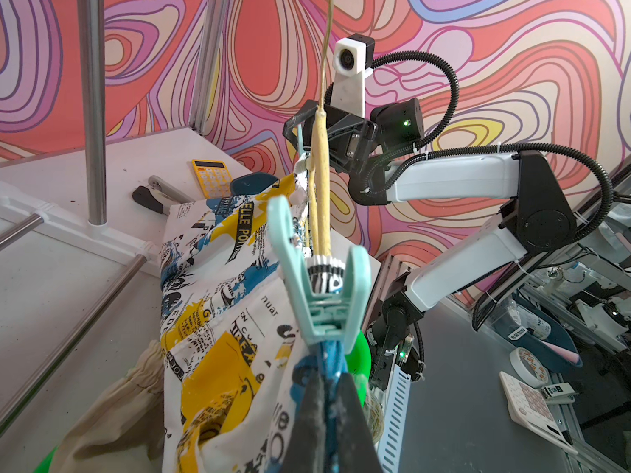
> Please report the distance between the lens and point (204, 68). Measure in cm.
around 84.0 cm
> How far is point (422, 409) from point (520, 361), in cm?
around 38.1 cm
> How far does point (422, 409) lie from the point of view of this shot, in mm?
around 534 mm
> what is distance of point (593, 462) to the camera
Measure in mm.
around 593 mm
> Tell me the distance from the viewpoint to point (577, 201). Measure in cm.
around 61.9 cm
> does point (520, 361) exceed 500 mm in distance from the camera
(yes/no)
yes
